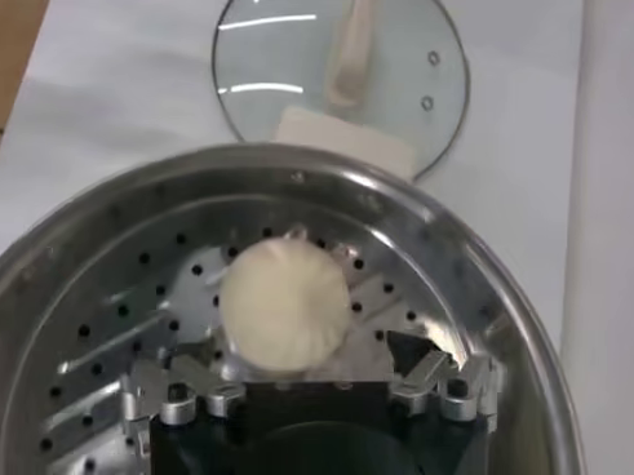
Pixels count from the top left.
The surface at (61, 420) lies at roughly 22.6 cm from the camera.
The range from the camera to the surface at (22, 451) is 21.8 cm.
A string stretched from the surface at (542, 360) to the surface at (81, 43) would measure 48.9 cm.
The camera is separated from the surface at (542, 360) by 21.0 cm.
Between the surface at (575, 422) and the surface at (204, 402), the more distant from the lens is the surface at (575, 422).
